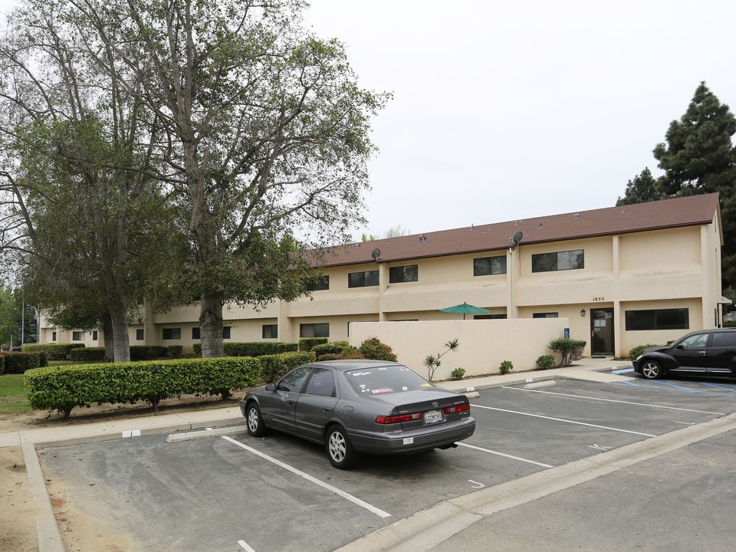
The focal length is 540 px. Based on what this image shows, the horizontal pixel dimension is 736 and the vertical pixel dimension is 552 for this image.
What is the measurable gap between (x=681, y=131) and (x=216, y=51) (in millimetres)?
35646

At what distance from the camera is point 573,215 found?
28.8 meters

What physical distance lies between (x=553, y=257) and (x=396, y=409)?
21738mm

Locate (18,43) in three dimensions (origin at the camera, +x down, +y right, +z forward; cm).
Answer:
(-905, -1357, 2145)

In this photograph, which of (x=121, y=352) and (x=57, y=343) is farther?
(x=57, y=343)

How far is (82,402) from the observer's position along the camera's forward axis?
37.6 feet

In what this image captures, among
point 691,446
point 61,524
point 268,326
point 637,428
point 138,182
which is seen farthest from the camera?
point 268,326

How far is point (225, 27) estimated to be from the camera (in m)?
18.4

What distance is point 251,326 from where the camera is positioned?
4018 cm

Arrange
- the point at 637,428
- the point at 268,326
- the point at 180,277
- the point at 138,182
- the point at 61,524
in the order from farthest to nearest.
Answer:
the point at 268,326, the point at 138,182, the point at 180,277, the point at 637,428, the point at 61,524

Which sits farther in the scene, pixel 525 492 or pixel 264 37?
pixel 264 37

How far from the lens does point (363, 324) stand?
1629 centimetres

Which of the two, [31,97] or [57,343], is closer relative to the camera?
[31,97]

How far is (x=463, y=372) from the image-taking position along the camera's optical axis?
700 inches

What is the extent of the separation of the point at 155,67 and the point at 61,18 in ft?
11.4

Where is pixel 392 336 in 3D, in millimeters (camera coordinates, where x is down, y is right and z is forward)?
(1826, 735, 16376)

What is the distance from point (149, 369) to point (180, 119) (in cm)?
979

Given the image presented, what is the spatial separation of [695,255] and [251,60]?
1930cm

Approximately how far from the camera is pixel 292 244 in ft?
57.0

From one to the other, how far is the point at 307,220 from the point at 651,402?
11.5m

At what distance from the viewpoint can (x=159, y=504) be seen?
6265 mm

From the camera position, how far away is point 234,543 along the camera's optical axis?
508cm

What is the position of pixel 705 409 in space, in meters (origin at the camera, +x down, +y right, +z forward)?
(2.92, 7.37, 11.59)
